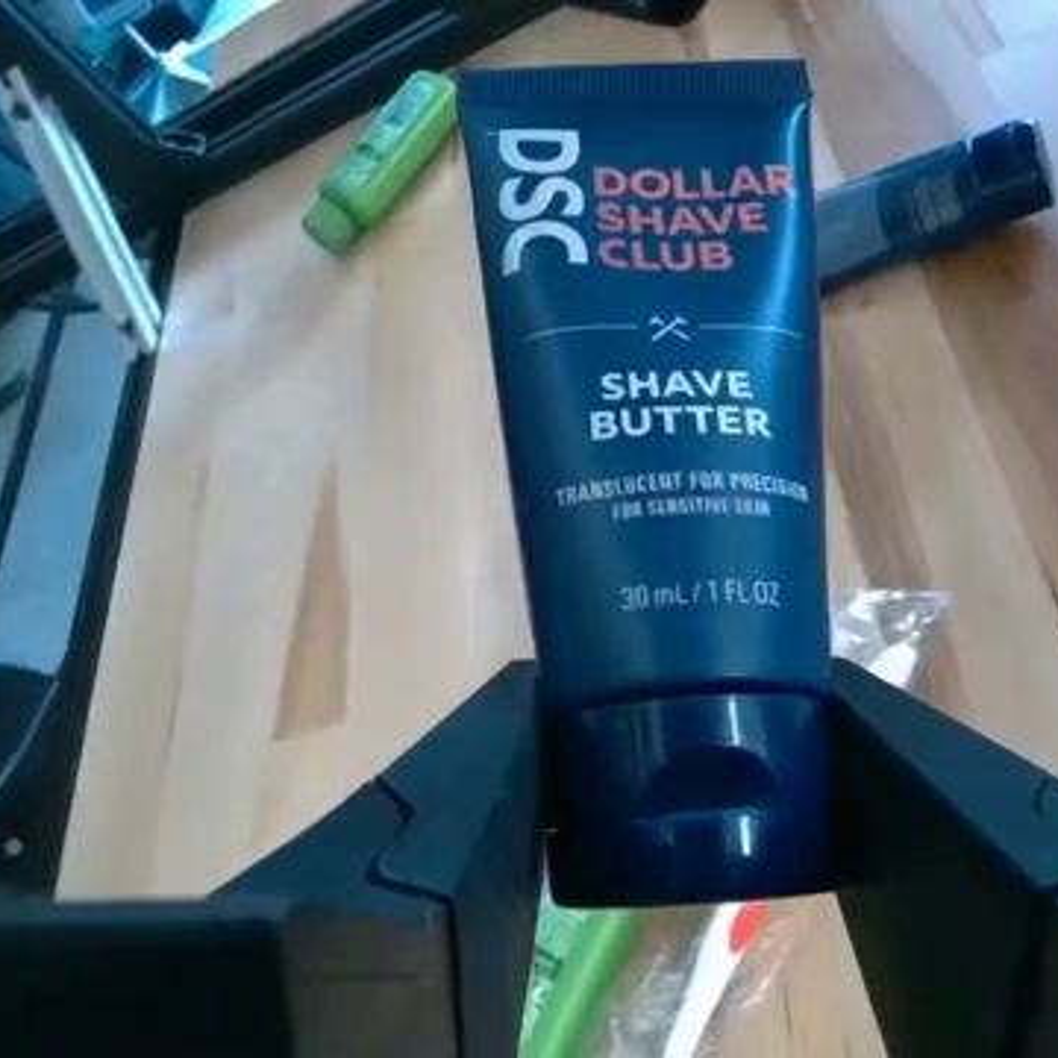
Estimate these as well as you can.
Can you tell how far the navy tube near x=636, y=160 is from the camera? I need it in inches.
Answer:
That's 3.8 inches.
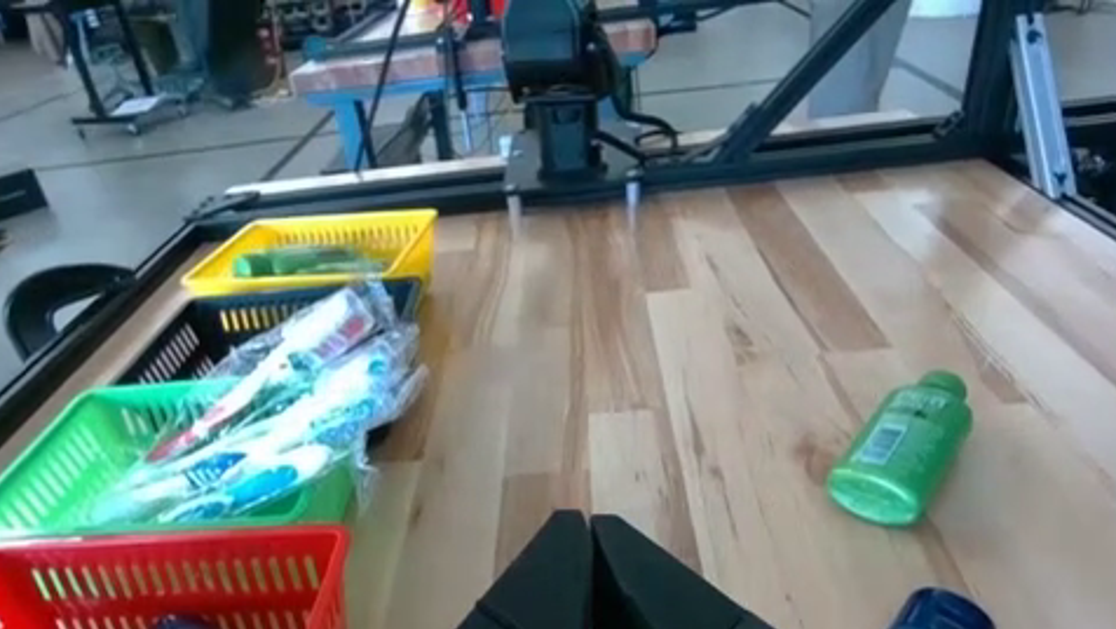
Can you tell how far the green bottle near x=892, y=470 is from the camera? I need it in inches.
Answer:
That's 12.2 inches.
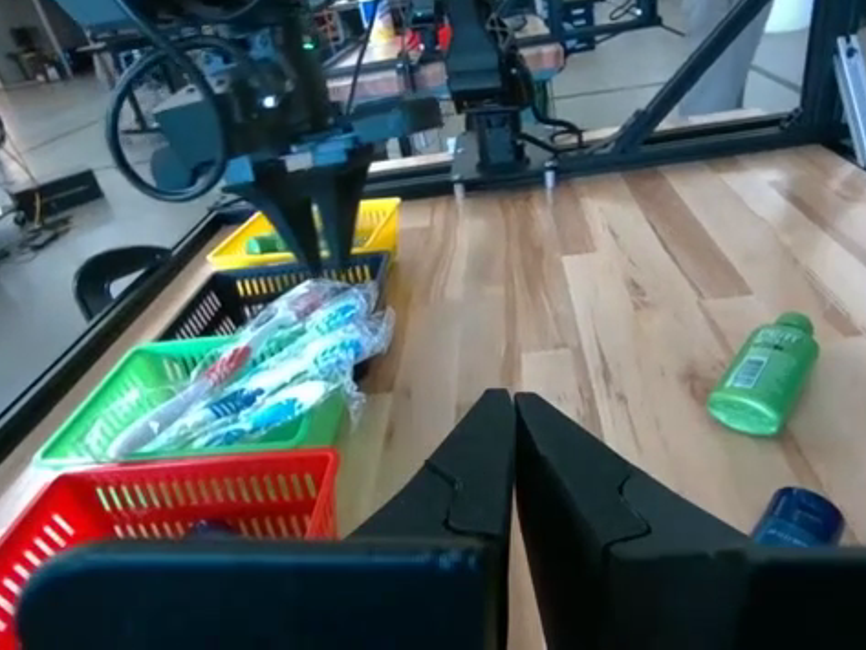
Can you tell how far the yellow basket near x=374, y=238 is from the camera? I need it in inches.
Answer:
That's 19.8 inches.
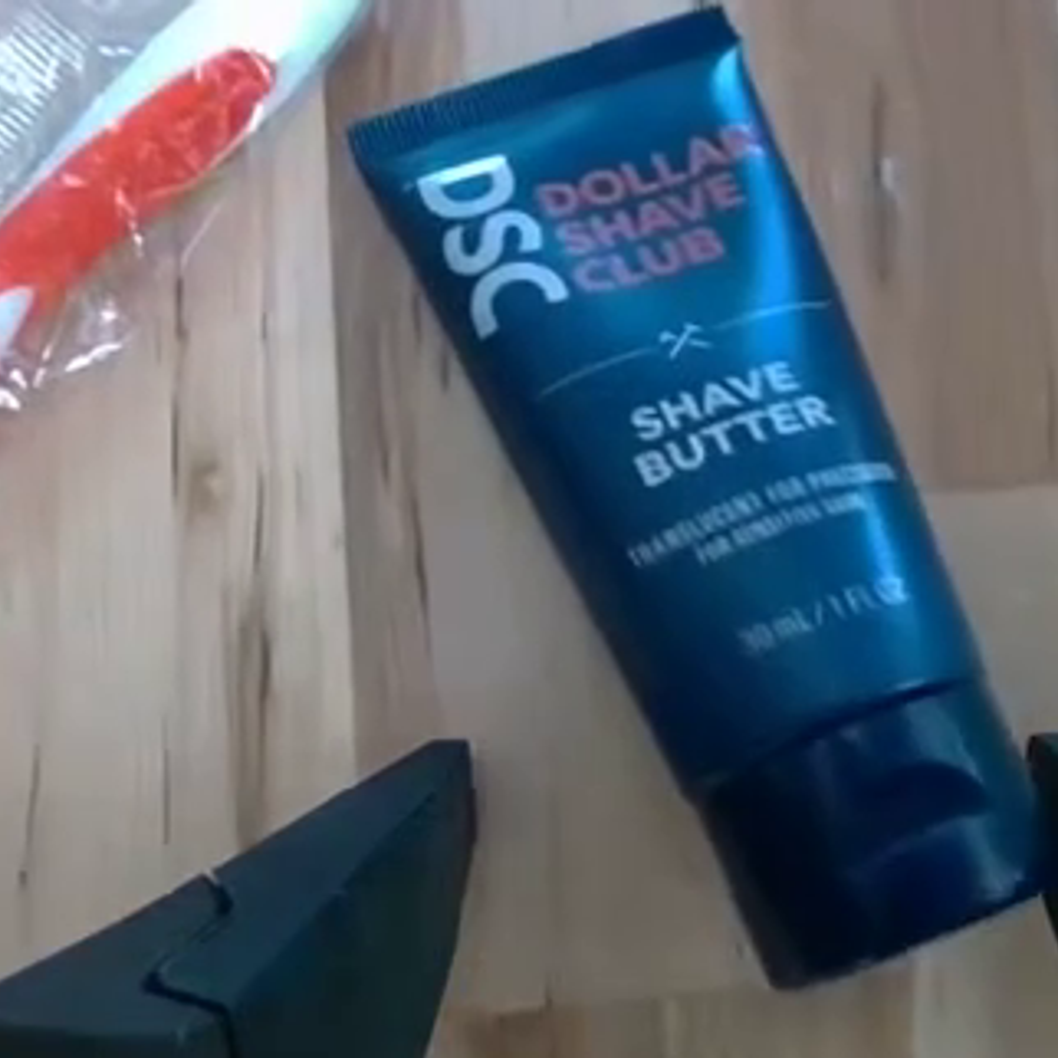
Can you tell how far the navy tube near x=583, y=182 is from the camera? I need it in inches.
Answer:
That's 4.4 inches.
